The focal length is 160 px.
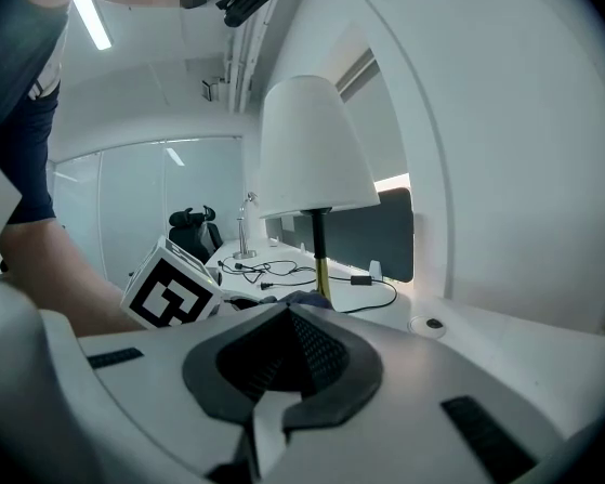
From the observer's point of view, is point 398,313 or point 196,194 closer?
point 398,313

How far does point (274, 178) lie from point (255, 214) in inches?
88.39

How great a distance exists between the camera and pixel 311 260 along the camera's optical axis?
80.7cm

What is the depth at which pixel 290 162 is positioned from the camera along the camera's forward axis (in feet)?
0.492

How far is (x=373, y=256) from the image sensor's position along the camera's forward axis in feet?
1.560

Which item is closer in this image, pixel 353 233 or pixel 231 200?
pixel 353 233

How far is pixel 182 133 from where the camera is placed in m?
1.739

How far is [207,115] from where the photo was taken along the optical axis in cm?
184.0

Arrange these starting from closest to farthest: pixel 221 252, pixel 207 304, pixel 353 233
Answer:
1. pixel 207 304
2. pixel 353 233
3. pixel 221 252

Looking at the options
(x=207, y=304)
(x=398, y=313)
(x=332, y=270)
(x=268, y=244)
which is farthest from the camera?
(x=268, y=244)

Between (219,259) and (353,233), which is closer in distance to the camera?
(353,233)

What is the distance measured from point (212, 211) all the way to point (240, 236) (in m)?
1.067

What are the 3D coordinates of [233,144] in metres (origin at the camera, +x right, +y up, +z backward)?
(-1.034, 1.446, -2.072)

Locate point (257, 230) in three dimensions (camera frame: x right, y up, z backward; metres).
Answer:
(-0.661, 0.168, -2.318)

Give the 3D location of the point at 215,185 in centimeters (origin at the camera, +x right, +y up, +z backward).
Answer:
(-121.9, 77.8, -204.1)

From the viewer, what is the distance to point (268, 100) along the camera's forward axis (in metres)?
0.164

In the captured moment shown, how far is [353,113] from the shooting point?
29.49 inches

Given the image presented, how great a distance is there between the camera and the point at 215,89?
1.642 meters

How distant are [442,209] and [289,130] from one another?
0.401 meters

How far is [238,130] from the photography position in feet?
6.787

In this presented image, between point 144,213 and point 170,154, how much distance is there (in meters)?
0.919

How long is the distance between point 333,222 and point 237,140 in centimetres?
232.8

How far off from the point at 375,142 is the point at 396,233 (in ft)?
1.855
